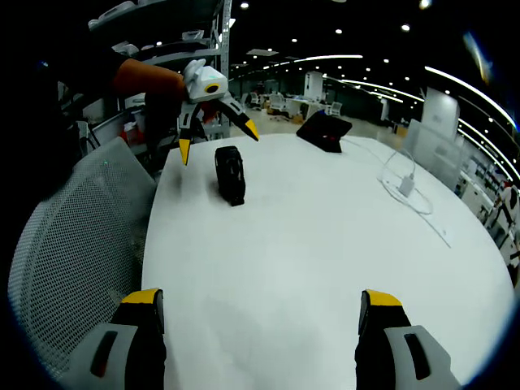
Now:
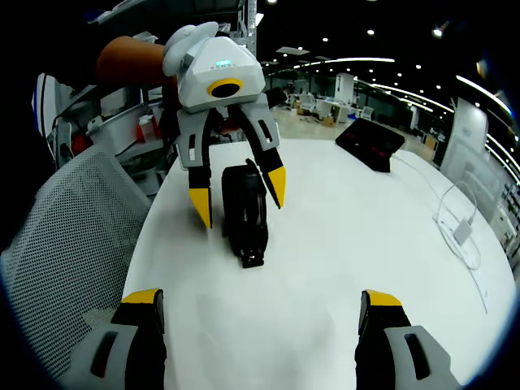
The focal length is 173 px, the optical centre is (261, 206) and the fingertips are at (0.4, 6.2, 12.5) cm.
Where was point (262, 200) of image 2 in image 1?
[240, 163]
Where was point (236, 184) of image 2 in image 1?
[225, 156]
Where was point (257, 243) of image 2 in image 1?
[237, 192]
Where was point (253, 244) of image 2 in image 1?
[235, 193]
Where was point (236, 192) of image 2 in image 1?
[225, 161]
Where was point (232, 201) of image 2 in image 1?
[222, 166]
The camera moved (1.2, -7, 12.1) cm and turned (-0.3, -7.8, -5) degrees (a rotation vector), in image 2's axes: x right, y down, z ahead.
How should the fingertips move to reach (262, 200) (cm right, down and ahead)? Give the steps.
In image 1: (240, 163)
Lens distortion: small
Without the rotation = (240, 163) rotated by (0.3, 7.8, 5) degrees = (267, 162)
Shift in y = 162 - 200 = -38 px
Pixels from centre = 162 - 206 = -44 px
Depth = (focal length * move down - pixels from centre * move ahead) / shift = (173 * (-7) - (-44) * 12.1) / (-38) = (-1211 - (-532.4)) / (-38) = -678.6 / (-38) = 17.9 cm
Right of the camera = (x - centre x) * depth / focal length = (262 - 261) * 17.9 / 173 = 0.1 cm
Down from the camera = (y - centre y) * depth / focal length = (200 - 206) * 17.9 / 173 = -0.6 cm
Offset = (right, down, depth) - fingertips = (0.1, -0.6, 17.9) - (0.4, 6.2, 12.5) = (-0.3, -6.8, 5.4) cm
Would closing now pinch that exact spot? no
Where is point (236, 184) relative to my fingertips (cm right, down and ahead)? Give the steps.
In image 1: (225, 156)
Lens distortion: too large to triangulate
Depth by eye ~ 17.8 cm
Right of the camera = (x - centre x) * depth / focal length = (236 - 261) * 17.8 / 173 = -2.6 cm
Down from the camera = (y - centre y) * depth / focal length = (184 - 206) * 17.8 / 173 = -2.3 cm
Offset = (right, down, depth) - fingertips = (-2.6, -2.3, 17.8) - (0.4, 6.2, 12.5) = (-3.0, -8.5, 5.3) cm
Would closing now pinch that exact spot? no
